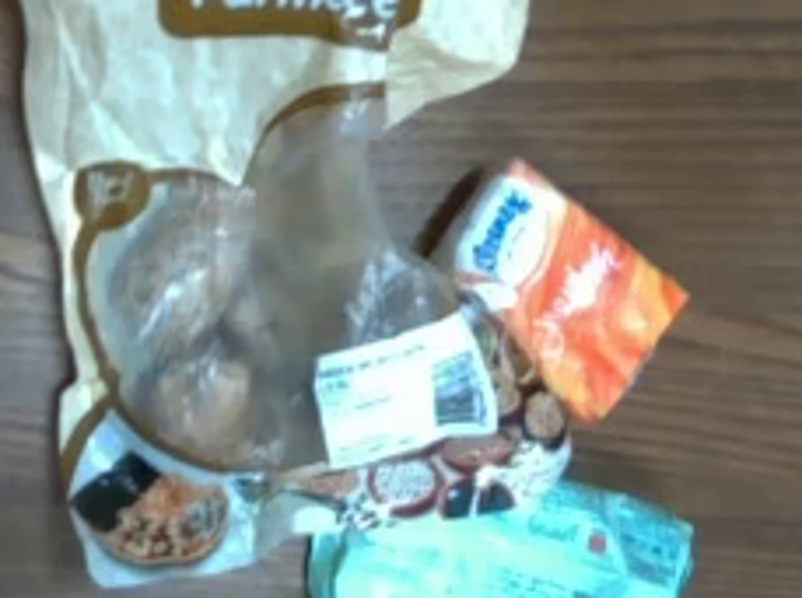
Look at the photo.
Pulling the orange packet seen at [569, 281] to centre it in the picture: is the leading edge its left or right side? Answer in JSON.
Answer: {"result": "left"}
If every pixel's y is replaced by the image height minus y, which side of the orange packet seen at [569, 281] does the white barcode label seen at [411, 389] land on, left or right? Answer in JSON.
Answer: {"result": "left"}
